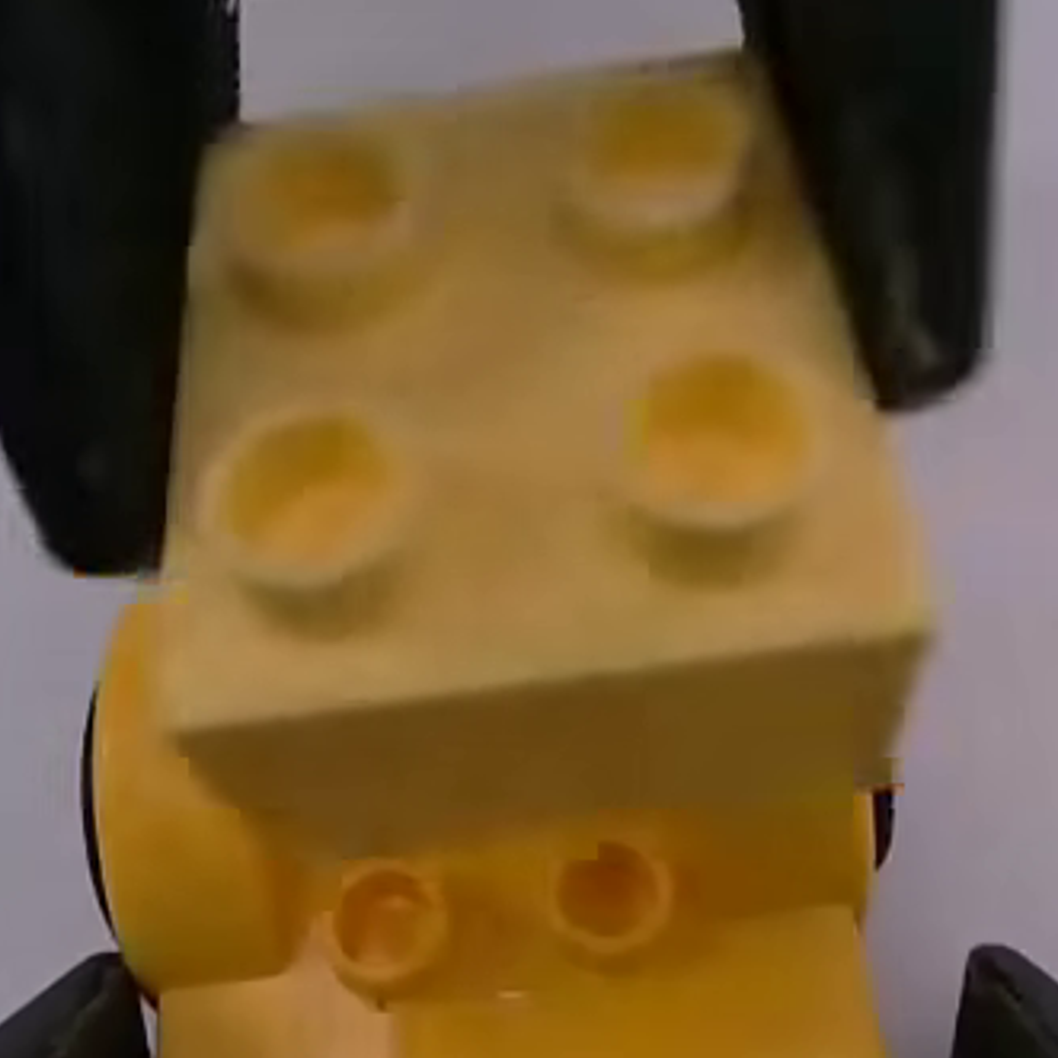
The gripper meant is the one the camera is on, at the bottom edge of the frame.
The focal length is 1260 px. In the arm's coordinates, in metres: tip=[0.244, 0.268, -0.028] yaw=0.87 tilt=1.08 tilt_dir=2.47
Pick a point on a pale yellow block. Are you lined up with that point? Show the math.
Pale yellow block: pixel (544, 544)
Where the gripper would land if lowered vertically: (559, 1027)
Gap right in the image ≈ 0.003 m
Gap up in the image ≈ 0.005 m
Image right, in the arm's axes = (cos(yaw), sin(yaw)) = (cos(0.87), sin(0.87)) = (0.645, 0.764)
Image up, in the arm's axes = (-sin(yaw), cos(yaw)) = (-0.764, 0.645)
Move = gap right × image right + gap up × image up = 0.003 × (0.645, 0.764) + 0.005 × (-0.764, 0.645) = (-0.002, 0.006) m
Goal = tip + move = (0.244, 0.268) + (-0.002, 0.006) = (0.242, 0.274) m
Length of the move = √((-0.002)² + 0.006²) = 0.006 m
Lined up (within 0.02 m)? 0.006 < 0.02, so yes
